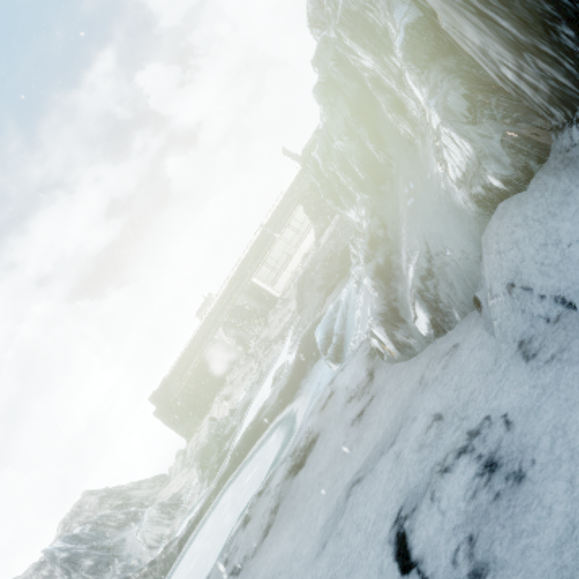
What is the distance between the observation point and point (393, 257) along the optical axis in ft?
28.9

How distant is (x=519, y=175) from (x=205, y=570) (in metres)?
14.4

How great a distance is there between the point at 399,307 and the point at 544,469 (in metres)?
4.55

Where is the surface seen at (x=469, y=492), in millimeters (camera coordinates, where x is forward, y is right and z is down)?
(4847, 1441, 1644)

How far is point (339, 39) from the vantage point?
321 inches

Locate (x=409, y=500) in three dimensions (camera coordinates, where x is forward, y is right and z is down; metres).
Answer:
(5.88, 1.17, 2.11)

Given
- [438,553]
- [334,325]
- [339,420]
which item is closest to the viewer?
[438,553]

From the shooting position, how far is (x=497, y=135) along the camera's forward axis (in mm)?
6122

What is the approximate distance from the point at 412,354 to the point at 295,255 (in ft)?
110

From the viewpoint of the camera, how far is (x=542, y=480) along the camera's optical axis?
423 centimetres

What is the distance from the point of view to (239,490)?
18050 mm

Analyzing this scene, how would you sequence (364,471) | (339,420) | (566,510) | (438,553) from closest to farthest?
(566,510), (438,553), (364,471), (339,420)

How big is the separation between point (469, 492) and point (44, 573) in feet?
118

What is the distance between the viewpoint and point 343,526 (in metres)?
7.24

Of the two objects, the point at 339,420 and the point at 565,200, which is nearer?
the point at 565,200

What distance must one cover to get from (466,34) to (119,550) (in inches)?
1284

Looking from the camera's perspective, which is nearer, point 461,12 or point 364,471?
point 461,12

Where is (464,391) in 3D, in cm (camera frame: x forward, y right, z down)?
(630, 187, 107)

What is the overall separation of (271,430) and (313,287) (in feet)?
31.7

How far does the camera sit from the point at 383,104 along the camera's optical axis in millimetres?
8423

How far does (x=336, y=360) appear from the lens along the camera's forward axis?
13.0 m

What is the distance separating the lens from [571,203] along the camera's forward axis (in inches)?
218

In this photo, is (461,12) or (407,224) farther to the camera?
(407,224)
